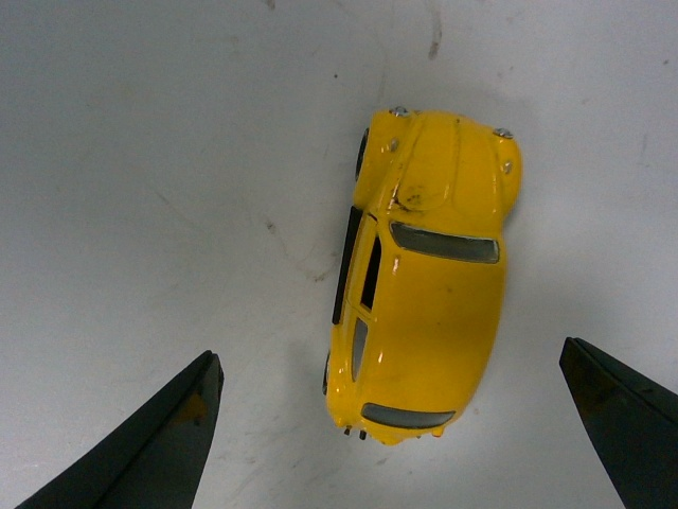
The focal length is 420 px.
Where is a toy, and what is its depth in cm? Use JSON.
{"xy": [429, 286], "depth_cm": 9.8}
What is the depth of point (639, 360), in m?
0.155
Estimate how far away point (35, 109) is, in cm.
11.9
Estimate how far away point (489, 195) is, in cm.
10.5
